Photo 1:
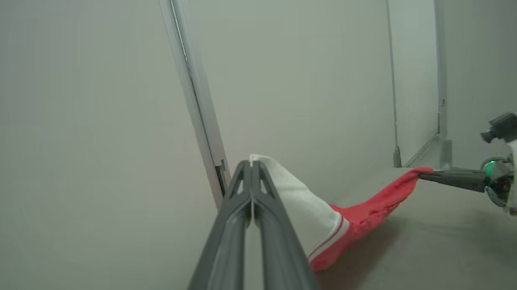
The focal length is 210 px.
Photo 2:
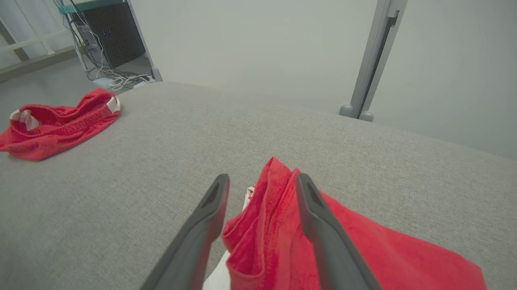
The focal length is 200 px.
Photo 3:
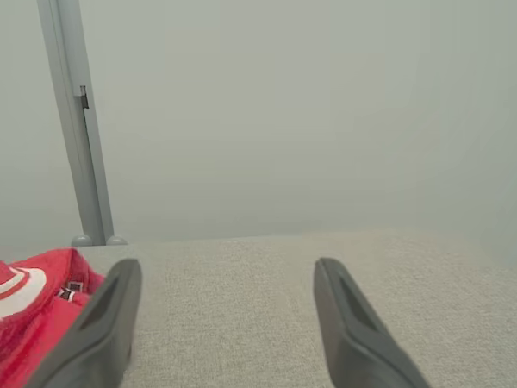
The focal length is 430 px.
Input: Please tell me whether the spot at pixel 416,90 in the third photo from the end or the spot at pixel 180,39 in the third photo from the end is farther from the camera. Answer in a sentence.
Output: The spot at pixel 416,90 in the third photo from the end is further away.
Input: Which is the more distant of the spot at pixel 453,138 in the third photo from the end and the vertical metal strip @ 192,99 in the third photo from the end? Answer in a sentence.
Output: I think the spot at pixel 453,138 in the third photo from the end.
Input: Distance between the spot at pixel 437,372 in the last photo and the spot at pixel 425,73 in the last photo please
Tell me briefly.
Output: Around 0.535m, point to point.
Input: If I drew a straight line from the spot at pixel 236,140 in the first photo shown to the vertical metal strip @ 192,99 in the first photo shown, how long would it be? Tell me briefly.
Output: Around 0.162m, point to point.
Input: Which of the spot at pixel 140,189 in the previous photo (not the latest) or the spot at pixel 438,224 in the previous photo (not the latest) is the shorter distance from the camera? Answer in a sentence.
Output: Pretty sure it's the spot at pixel 438,224 in the previous photo (not the latest).
